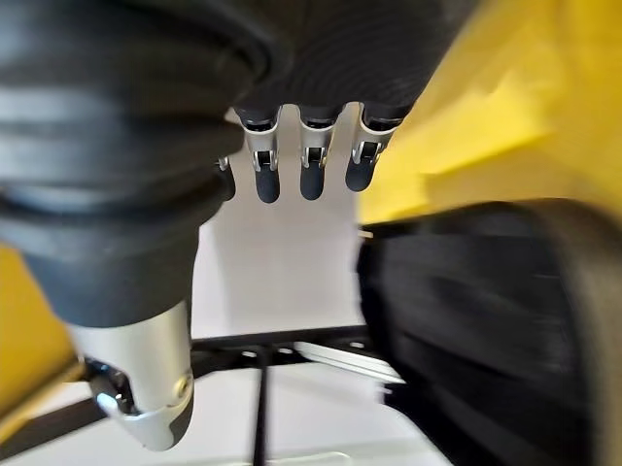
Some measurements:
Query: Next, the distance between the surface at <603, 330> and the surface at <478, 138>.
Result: 11.9 cm
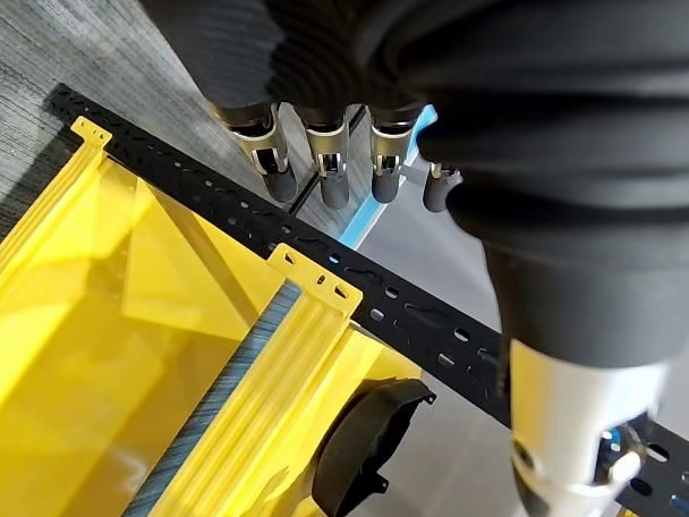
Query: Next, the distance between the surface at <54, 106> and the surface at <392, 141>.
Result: 54.7 cm
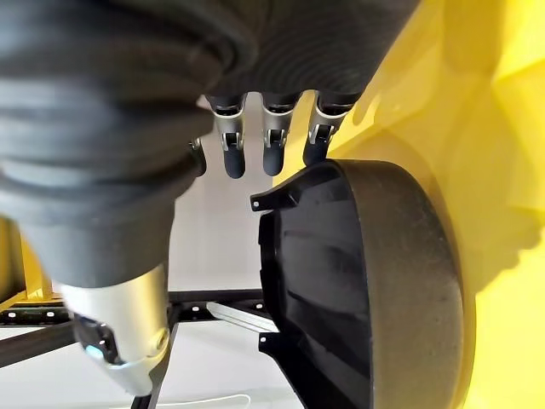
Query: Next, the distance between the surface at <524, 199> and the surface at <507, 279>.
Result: 2.6 cm
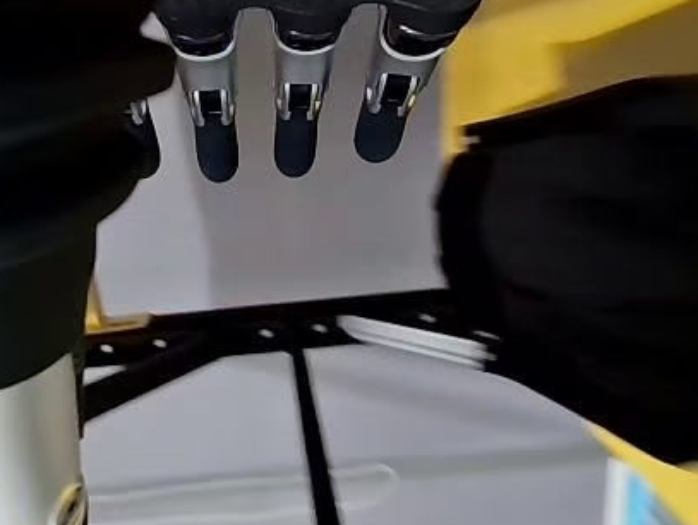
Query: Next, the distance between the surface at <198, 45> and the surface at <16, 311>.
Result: 10.2 cm
